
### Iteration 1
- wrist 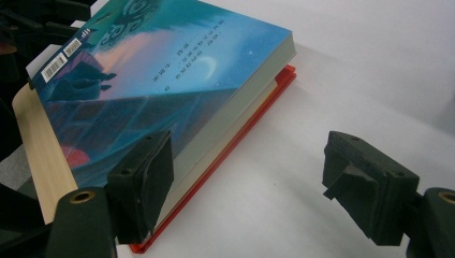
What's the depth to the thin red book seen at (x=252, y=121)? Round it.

About 7 inches.

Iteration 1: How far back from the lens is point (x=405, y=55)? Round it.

About 6 inches.


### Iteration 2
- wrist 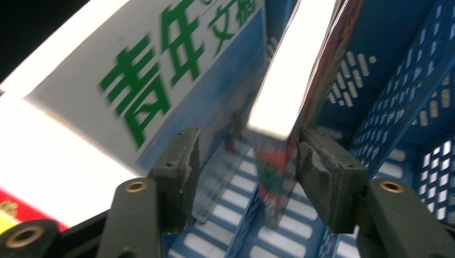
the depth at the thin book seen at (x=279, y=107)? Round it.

About 3 inches.

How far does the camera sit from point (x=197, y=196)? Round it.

About 10 inches.

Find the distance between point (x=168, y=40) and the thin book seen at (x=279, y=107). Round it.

About 3 inches.

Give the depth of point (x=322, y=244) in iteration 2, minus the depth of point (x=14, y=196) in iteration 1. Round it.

-5 inches.

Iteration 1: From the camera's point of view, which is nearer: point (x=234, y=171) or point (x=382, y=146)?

Point (x=382, y=146).

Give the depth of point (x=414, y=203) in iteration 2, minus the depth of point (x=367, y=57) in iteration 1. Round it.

-4 inches.

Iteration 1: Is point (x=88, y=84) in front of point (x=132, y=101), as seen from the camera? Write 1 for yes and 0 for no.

0

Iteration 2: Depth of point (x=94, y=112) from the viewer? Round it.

About 4 inches.

